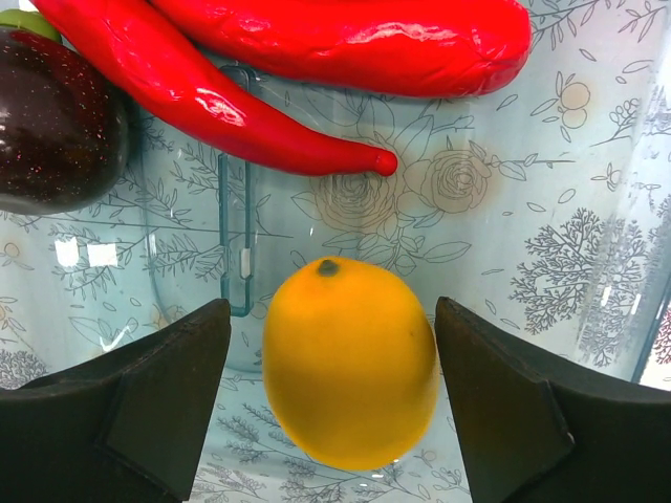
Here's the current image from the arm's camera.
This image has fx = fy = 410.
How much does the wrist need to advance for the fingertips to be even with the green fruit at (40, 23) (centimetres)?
Looks like 6.5 centimetres.

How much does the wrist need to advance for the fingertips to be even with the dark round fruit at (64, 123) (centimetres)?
Looks like 3.6 centimetres.

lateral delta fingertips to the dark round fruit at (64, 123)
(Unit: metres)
Maybe 0.086 metres to the left.

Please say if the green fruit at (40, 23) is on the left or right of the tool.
I'd say left.

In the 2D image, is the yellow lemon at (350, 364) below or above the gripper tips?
In the 2D image, the yellow lemon at (350, 364) is below the gripper tips.

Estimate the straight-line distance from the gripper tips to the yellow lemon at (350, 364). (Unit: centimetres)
Estimated at 2.7 centimetres.

